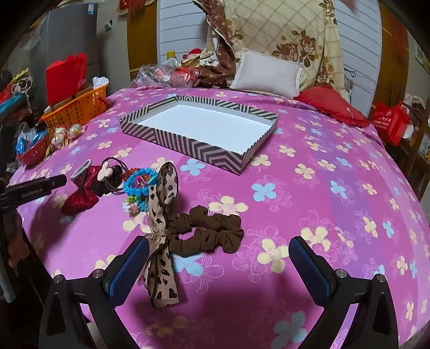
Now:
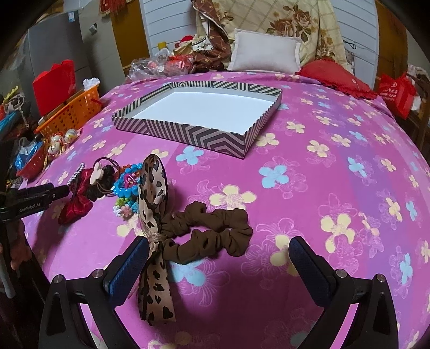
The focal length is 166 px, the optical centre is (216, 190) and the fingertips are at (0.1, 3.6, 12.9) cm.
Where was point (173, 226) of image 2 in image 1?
[178, 224]
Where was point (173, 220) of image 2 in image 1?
[178, 219]
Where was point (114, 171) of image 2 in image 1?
[121, 172]
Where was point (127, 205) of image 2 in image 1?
[136, 203]
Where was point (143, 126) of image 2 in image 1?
[151, 134]
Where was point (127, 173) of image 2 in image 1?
[138, 175]
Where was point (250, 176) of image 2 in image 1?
[244, 190]
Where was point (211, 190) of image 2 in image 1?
[210, 198]
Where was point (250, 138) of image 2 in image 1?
[246, 158]
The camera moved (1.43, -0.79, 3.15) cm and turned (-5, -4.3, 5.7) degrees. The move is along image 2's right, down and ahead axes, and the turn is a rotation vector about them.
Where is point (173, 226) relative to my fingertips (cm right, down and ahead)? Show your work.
Match in image 1: (178, 224)
Lens distortion: small
Without the rotation = (178, 224) rotated by (5, 4.3, -5.7) degrees = (194, 212)
Shift in x = 194 − 173 = 21 px
Pixels from centre = 194 − 216 = -22 px
Depth = (focal length × move right − pixels from centre × move ahead) / shift = (166 × 1.43 − (-22) × 3.15) / 21 = (237.38 − (-69.3)) / 21 = 306.68 / 21 = 14.6 cm
Right of the camera ≈ -3.9 cm
Down from the camera ≈ 3.3 cm
Offset = (right, down, depth) − fingertips = (-3.9, 3.3, 14.6) − (0.1, 3.6, 12.9) = (-4.0, -0.3, 1.7) cm
If I closed now, would that point be between the fingertips? no
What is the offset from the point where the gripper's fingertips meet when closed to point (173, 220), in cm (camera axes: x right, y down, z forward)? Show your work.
Match in image 1: (178, 219)
Lens distortion: small
Without the rotation = (178, 219) rotated by (5, 4.3, -5.7) degrees = (194, 207)
Shift in x = 194 − 173 = 21 px
Pixels from centre = 194 − 216 = -22 px
Depth = (focal length × move right − pixels from centre × move ahead) / shift = (166 × 1.43 − (-22) × 3.15) / 21 = (237.38 − (-69.3)) / 21 = 306.68 / 21 = 14.6 cm
Right of the camera = (x − centre x) × depth / focal length = (173 − 216) × 14.6 / 166 = -3.8 cm
Down from the camera = (y − centre y) × depth / focal length = (220 − 190) × 14.6 / 166 = 2.6 cm
Offset = (right, down, depth) − fingertips = (-3.8, 2.6, 14.6) − (0.1, 3.6, 12.9) = (-3.9, -1.0, 1.7) cm
If I closed now, would that point be between the fingertips? no
